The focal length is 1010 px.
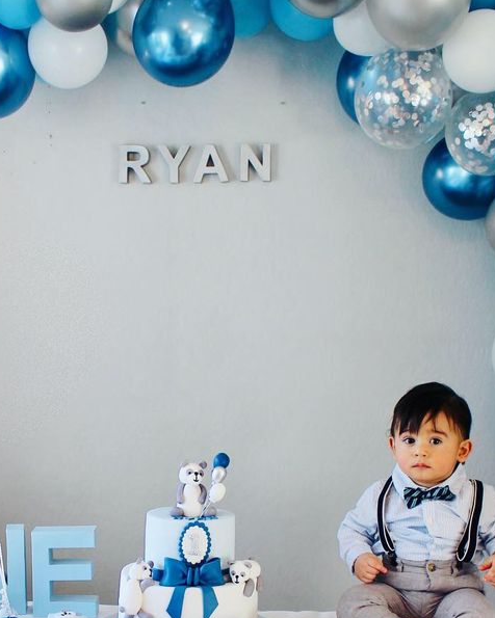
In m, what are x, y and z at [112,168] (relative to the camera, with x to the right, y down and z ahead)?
(-0.34, -0.35, 2.55)

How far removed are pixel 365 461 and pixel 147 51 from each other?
1.12 meters

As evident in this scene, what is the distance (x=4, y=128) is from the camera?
8.42 feet

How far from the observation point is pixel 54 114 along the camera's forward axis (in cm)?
256

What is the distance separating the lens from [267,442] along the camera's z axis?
99.4 inches

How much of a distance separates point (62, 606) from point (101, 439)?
598 millimetres

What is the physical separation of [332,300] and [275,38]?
2.17ft

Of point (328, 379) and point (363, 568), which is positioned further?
point (328, 379)

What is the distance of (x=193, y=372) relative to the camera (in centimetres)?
254

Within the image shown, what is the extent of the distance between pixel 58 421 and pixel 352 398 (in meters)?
0.75

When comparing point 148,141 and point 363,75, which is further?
point 148,141

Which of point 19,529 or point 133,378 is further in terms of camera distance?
point 133,378

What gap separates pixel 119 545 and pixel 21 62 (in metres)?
1.20

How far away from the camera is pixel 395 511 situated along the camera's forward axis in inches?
79.7

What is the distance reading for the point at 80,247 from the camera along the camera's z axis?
255 cm

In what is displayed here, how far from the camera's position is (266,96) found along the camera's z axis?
8.29 ft

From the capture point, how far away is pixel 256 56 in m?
2.53

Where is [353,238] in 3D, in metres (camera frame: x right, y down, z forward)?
(0.26, -0.17, 2.52)

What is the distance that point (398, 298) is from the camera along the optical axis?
251cm

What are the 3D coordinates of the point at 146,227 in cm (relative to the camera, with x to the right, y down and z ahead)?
(-25, -20, 254)

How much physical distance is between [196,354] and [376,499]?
2.26 ft
